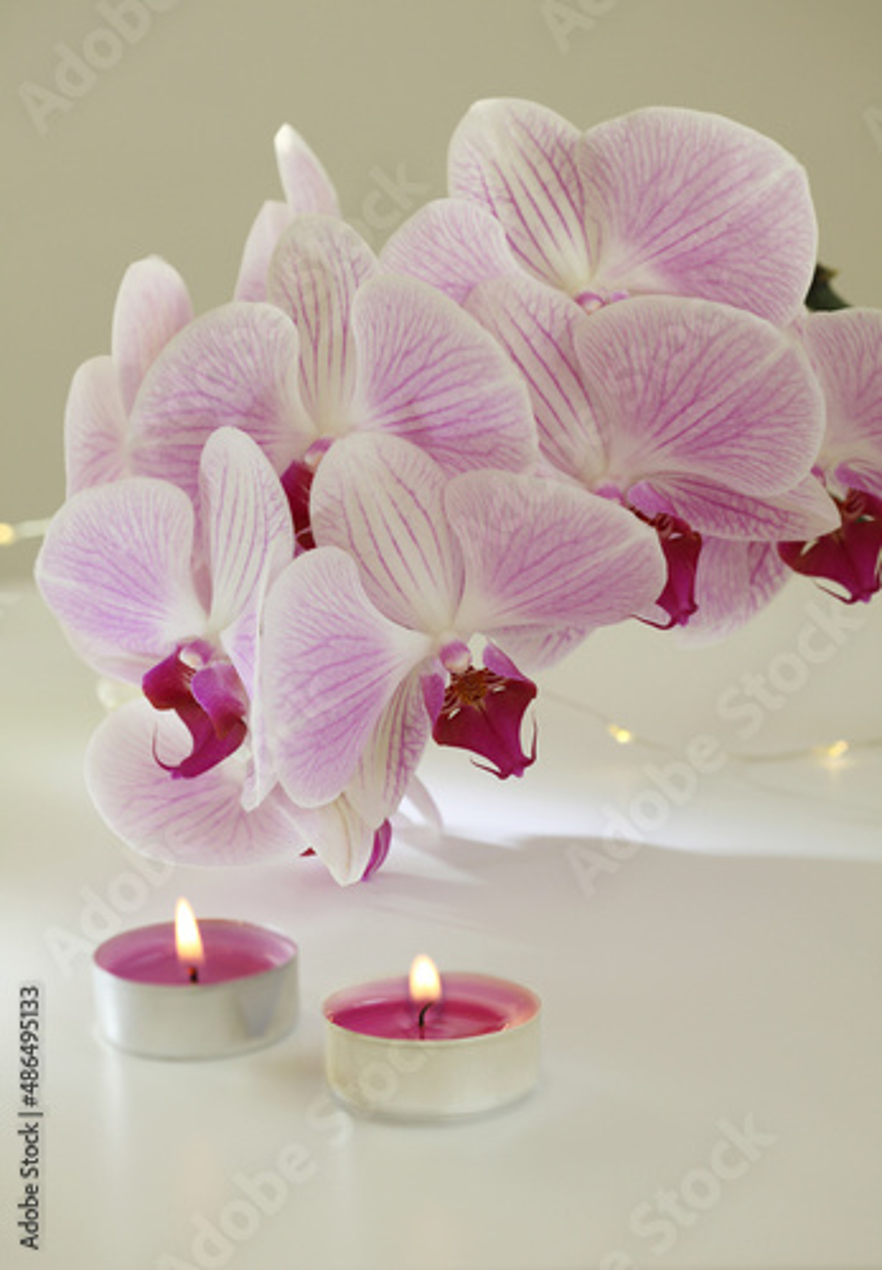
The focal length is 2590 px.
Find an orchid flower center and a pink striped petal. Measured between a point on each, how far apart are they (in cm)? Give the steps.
Orchid flower center: pixel (199, 704), depth ~ 48.6 cm
Pink striped petal: pixel (242, 539), depth ~ 46.9 cm
Gap in the image plane ~ 3.2 cm
Depth gap = 48.6 - 46.9 = 1.7 cm
Total distance = sqrt(gap in the image plane**2 + depth gap**2) = sqrt(3.2**2 + 1.7**2) = 3.6 cm
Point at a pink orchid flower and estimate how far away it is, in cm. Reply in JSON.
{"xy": [189, 664], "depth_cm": 48.9}
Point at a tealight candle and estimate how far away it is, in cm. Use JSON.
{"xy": [433, 1045], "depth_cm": 48.2}
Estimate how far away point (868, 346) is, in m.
0.517
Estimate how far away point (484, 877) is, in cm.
62.7
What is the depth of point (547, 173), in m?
0.506
